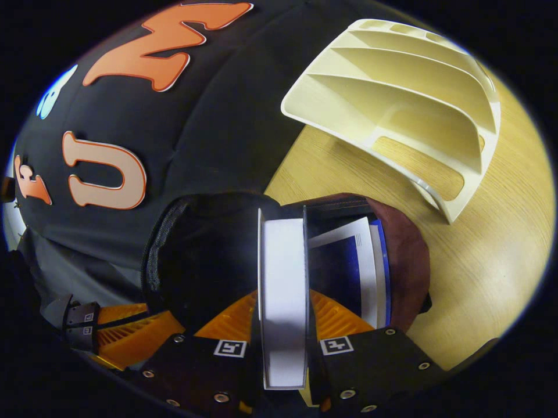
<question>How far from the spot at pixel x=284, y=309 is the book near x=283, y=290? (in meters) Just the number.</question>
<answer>0.016</answer>
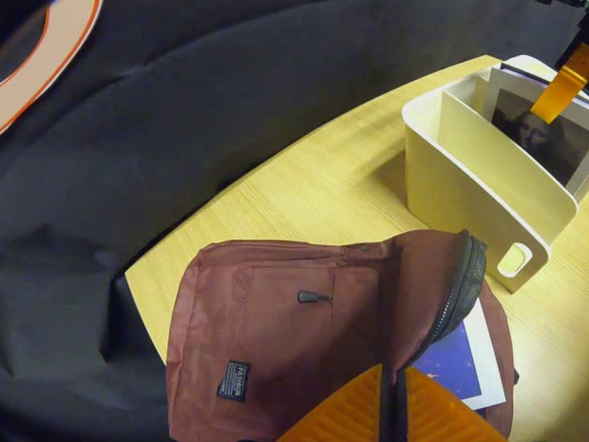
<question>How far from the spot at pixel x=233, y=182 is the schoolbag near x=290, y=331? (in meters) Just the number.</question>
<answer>0.359</answer>
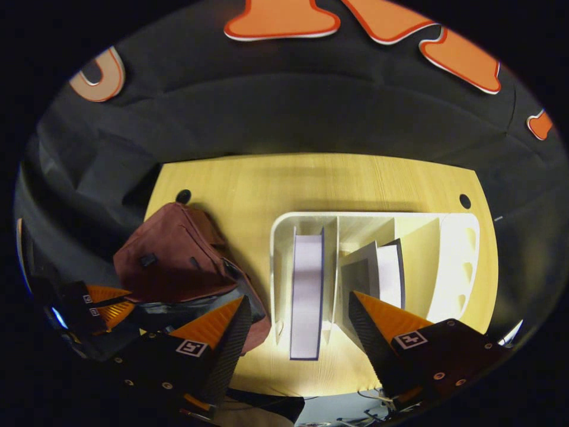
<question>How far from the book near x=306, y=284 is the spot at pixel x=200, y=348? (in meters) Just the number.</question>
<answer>0.120</answer>
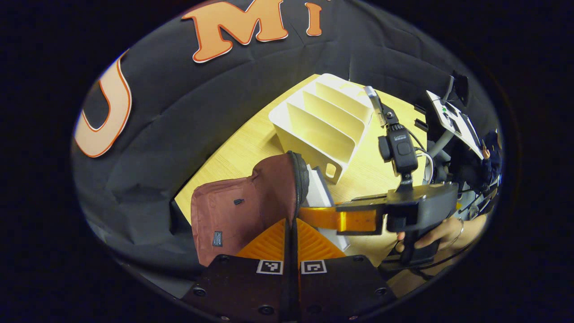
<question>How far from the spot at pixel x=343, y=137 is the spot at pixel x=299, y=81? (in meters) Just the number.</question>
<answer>0.616</answer>
